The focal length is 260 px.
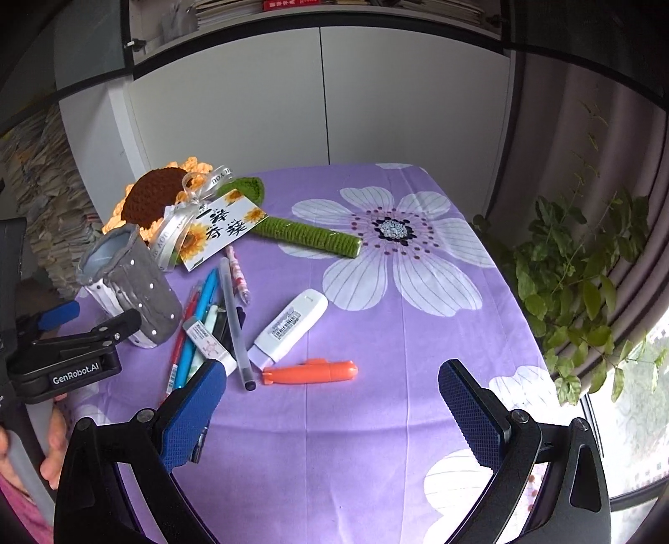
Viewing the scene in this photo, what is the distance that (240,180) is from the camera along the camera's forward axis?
35.1cm

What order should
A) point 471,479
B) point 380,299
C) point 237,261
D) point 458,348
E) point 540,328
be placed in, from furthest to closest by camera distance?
point 540,328 → point 237,261 → point 380,299 → point 458,348 → point 471,479

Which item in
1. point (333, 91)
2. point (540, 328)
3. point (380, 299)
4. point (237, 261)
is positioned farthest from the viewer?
point (333, 91)

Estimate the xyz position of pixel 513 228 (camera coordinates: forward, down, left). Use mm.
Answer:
(687, -190, -600)

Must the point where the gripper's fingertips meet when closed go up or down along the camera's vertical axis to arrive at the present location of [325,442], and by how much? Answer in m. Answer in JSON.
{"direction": "down", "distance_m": 0.067}

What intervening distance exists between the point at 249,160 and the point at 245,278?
0.499m

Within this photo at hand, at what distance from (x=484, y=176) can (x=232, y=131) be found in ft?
2.477

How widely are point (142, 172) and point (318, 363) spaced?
76.0cm

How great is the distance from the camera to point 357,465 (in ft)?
0.447

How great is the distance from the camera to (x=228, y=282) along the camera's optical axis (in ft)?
0.762

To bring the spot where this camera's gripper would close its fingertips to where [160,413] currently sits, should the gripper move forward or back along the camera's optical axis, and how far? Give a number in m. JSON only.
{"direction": "back", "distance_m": 0.064}

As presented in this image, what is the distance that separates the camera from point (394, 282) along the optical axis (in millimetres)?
243

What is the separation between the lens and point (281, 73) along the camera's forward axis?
1.451 ft

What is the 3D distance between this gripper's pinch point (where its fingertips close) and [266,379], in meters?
0.075

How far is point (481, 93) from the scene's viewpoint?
1.524ft

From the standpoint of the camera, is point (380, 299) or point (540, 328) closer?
point (380, 299)

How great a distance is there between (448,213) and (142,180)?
0.454 metres

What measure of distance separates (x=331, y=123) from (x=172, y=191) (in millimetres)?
434

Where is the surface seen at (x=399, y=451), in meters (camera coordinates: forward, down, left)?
(0.140, 0.109, -0.044)

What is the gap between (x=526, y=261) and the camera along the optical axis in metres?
0.384

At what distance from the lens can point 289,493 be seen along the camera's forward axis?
124 mm

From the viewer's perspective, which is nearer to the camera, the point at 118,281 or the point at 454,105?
the point at 118,281

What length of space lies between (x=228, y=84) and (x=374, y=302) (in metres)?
0.616

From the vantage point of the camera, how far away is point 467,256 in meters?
0.263

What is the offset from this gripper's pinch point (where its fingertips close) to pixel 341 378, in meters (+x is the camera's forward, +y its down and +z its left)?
(0.046, 0.030, -0.006)

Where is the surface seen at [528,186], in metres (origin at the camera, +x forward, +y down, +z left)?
(0.570, -0.302, -0.594)

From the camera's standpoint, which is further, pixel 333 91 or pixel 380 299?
pixel 333 91
